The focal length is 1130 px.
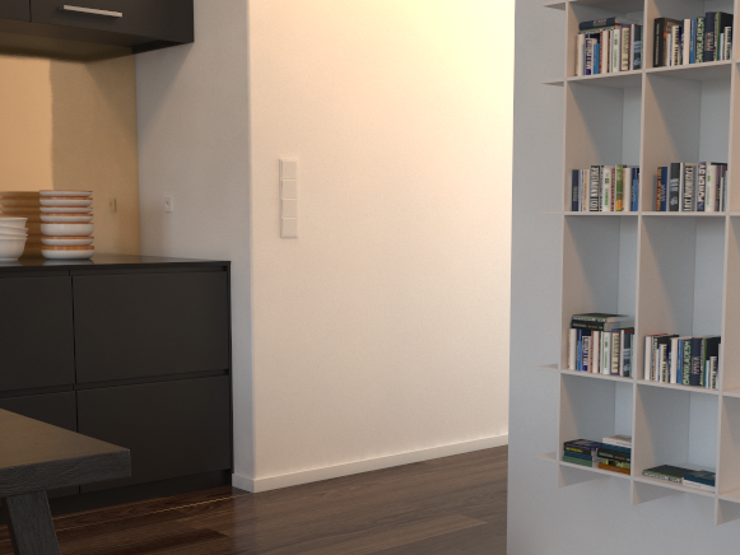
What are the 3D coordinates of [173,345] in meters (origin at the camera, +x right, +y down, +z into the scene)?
(-0.73, 0.26, 4.27)

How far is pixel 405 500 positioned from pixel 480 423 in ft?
3.34

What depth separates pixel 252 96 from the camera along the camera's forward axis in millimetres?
4275

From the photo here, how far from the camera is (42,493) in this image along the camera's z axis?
6.07ft

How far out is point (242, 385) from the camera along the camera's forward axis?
438cm

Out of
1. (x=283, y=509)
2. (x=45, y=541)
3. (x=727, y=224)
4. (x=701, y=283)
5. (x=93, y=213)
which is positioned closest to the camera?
(x=45, y=541)

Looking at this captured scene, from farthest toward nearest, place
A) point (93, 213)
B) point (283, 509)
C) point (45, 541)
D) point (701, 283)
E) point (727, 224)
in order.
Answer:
point (93, 213)
point (283, 509)
point (701, 283)
point (727, 224)
point (45, 541)

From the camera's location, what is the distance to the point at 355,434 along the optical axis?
4.65m

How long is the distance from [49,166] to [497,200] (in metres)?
1.92

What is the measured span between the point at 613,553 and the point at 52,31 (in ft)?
9.63

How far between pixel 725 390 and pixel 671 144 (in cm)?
61

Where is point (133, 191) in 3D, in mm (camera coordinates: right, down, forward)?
(-1003, -360, 4917)

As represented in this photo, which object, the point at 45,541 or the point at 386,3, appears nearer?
the point at 45,541

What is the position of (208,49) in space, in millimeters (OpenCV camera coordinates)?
(-616, -873, 4464)

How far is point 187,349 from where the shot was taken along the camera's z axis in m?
4.30

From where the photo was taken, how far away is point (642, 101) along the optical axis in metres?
2.61

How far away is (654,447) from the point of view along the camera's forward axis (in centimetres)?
270

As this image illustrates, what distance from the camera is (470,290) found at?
5.04 m

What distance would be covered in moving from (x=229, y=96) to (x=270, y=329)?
0.89m

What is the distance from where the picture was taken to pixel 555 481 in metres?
2.85

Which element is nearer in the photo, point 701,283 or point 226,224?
point 701,283

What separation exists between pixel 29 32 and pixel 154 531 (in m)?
2.03
